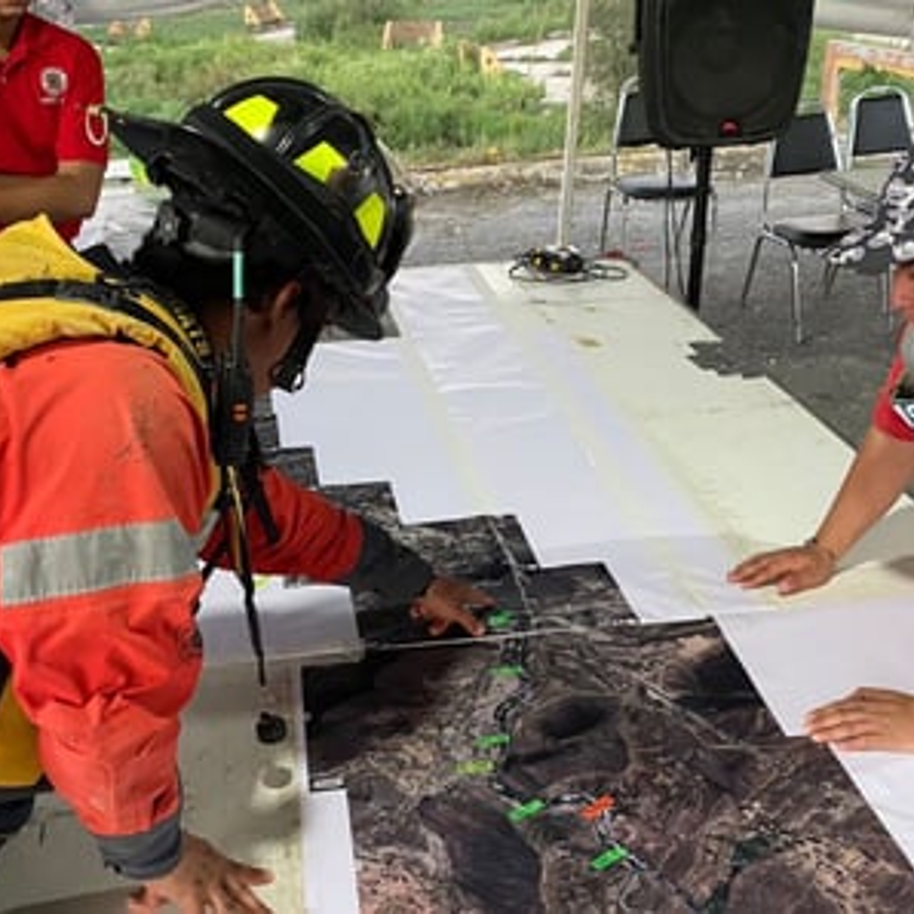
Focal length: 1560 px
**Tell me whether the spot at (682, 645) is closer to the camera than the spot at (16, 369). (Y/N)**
N

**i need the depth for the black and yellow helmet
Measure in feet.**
approx. 4.7 feet

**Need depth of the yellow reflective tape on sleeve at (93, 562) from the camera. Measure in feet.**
approx. 4.2 feet

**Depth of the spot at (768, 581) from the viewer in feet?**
approx. 7.2 feet

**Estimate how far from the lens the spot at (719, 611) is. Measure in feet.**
approx. 7.0 feet

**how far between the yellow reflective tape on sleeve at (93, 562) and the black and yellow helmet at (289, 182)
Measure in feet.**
approx. 1.3 feet

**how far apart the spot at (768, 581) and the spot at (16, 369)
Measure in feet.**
approx. 4.2 feet

